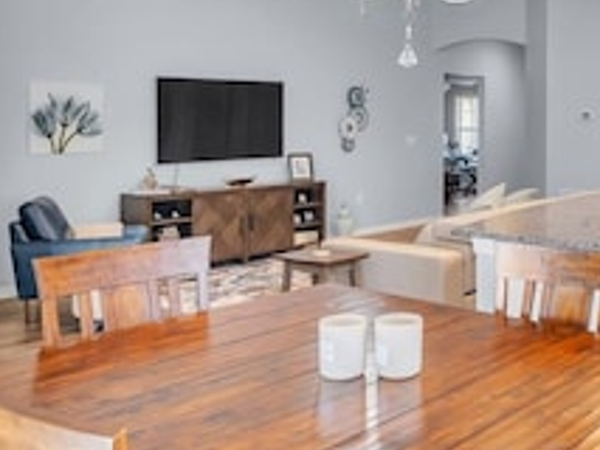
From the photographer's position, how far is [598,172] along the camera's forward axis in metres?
7.79

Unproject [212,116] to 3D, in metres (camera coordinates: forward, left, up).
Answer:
(7.77, 0.74, 1.01)

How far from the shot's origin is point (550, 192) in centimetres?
790

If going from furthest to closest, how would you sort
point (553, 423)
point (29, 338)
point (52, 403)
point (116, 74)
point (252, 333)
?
point (116, 74) → point (29, 338) → point (252, 333) → point (52, 403) → point (553, 423)

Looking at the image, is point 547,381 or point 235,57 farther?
point 235,57

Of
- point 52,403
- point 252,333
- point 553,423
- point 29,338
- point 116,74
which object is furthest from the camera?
point 116,74

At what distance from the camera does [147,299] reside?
7.47 feet

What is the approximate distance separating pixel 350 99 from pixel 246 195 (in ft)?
6.40

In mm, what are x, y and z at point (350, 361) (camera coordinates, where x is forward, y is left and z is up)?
(1668, -112, -267)

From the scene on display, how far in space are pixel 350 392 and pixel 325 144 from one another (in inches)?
286

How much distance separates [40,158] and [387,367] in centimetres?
568

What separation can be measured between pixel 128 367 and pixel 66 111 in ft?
17.7

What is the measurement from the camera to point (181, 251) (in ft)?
7.62

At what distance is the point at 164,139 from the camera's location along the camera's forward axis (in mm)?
7548

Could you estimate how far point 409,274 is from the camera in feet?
15.7

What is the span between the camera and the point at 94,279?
221cm

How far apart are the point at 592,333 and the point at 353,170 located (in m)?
7.21

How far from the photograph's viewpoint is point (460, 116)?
14.0 meters

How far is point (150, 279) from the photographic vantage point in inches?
89.6

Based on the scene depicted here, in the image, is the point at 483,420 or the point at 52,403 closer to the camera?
the point at 483,420

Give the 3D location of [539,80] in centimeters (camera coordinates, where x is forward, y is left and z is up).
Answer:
(790, -243, 148)

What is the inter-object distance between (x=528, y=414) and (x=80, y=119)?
19.9ft

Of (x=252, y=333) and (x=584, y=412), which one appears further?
(x=252, y=333)
